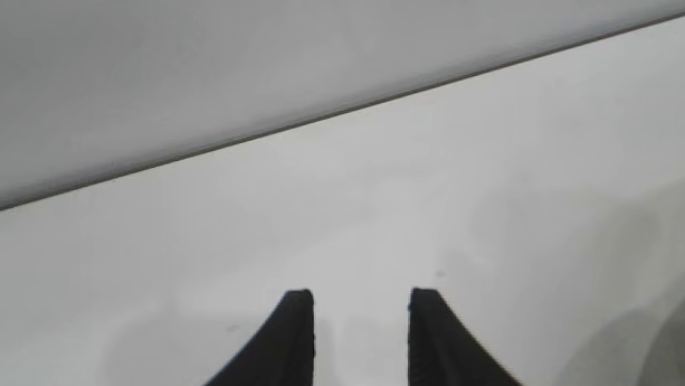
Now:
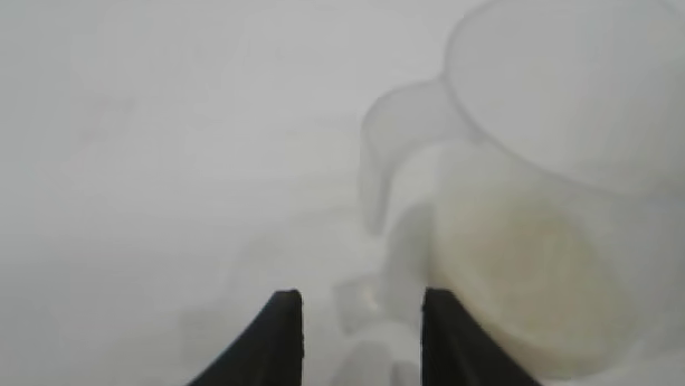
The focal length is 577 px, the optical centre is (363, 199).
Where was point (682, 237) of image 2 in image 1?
out of view
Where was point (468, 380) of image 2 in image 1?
on the gripper
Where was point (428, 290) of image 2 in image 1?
on the gripper
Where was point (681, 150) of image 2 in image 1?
out of view
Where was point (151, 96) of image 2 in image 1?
out of view
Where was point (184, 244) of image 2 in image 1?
out of view
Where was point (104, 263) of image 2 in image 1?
out of view
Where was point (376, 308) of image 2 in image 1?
out of view
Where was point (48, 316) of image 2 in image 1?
out of view
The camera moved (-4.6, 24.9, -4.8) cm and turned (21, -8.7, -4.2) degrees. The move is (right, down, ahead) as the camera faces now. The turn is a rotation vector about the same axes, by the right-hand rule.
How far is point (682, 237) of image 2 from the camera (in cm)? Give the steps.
Match in image 1: out of view, so can't triangulate
Estimated depth: about 19.5 cm
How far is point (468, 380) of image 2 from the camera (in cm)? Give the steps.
Match in image 1: it moves with the camera, so can't triangulate
Estimated depth: about 8.6 cm
